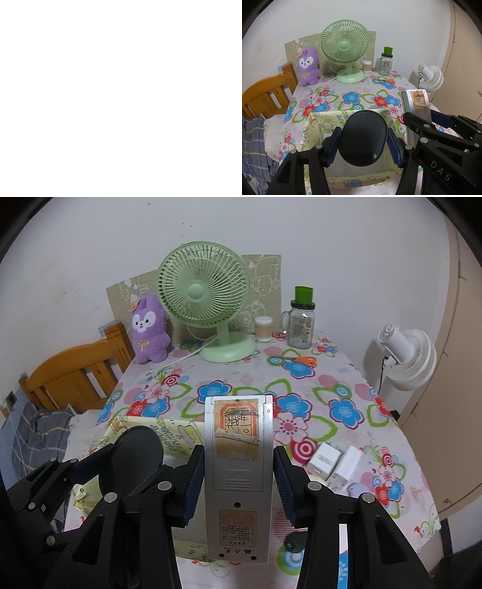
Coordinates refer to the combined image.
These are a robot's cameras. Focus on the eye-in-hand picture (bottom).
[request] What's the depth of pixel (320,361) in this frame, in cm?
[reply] 47.4 cm
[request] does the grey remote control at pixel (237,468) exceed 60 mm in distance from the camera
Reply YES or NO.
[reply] YES
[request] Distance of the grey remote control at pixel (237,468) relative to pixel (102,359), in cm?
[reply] 74.8 cm
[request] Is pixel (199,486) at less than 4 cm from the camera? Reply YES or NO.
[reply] NO
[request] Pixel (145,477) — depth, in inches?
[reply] 4.5 in
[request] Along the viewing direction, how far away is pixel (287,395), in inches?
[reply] 15.3 in
